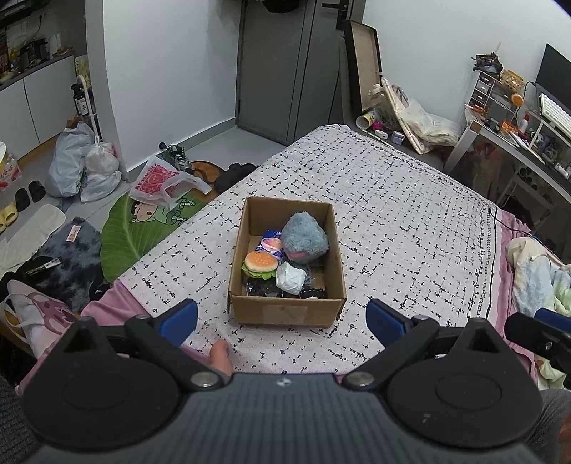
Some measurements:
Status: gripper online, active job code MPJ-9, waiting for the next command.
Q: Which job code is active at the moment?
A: The active job code is MPJ-9.
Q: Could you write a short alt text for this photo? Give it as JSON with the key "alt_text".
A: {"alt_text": "A robot's-eye view of a patterned table with soft toys gathered in an open container, and black gripper fingers in the foreground."}
Q: Pixel x=307, y=32 is it farther from camera than the spot at x=269, y=245?
A: yes
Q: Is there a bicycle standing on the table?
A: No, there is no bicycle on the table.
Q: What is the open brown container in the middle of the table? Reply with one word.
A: Box
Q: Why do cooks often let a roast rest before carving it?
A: Resting helps the meat hold on to its juices, so less runs out when it is carved.
Q: From where this photo was taken, how far away is the grey-blue plush at x=304, y=238? In m, please.
A: 0.420 metres
Q: Tell me the distance from the camera to the box at x=287, y=262. In m, please.
A: 0.423 metres
Q: Is the burger toy at x=261, y=265 nearer to the camera than the bed at x=410, y=200, or the other way round?
A: the burger toy
